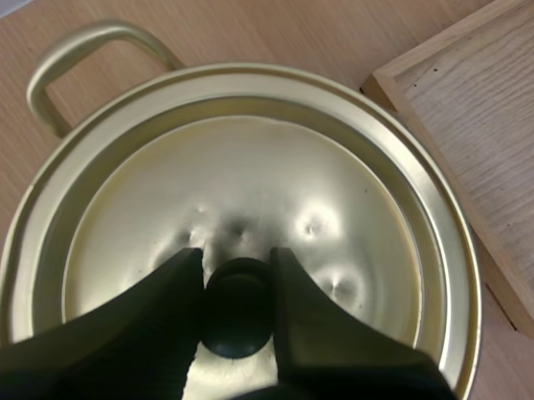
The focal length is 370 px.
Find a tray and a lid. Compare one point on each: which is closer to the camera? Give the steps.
Tray: at (485, 91), depth ≈ 20.8 cm
Lid: at (233, 160), depth ≈ 14.0 cm
Comparison: 14.0 < 20.8
Closer: lid
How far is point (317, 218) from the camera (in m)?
0.138
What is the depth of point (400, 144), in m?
0.139
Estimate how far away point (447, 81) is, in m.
0.208
